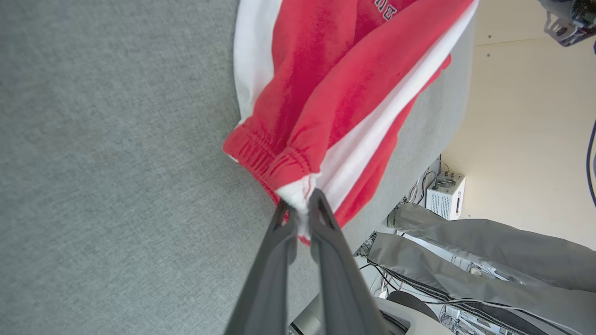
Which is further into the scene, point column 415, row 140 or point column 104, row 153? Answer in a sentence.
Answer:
Point column 415, row 140 lies farther out.
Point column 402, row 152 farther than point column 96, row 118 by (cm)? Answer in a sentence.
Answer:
Point column 402, row 152 is farther by 20.1 centimetres.
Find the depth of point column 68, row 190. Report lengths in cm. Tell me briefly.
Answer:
Around 10.9 centimetres.
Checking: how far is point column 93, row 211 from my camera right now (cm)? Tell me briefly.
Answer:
11.6 centimetres, roughly.
